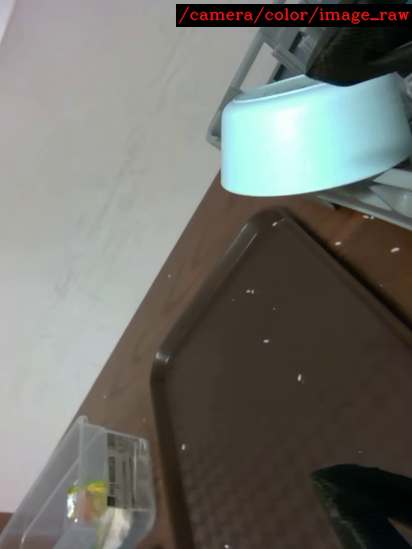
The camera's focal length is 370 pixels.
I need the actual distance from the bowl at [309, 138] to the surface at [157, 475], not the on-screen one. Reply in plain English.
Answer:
The distance is about 16.7 in.
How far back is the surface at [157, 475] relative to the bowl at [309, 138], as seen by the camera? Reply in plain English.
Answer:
by 10.4 in
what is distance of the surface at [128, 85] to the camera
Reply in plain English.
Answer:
20.9 in or so.
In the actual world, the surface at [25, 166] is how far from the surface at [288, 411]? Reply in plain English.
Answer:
Just about 19.4 in.
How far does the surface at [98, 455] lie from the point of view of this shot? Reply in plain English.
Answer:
The camera is 16.8 in from the surface at [98, 455].
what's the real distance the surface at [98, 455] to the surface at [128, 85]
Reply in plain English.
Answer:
Just about 19.4 in.
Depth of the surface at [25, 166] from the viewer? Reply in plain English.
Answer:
21.5 in or so.
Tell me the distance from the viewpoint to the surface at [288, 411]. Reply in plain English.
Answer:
Around 12.4 in.
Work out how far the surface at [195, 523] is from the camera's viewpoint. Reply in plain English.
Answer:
About 14.2 in from the camera.
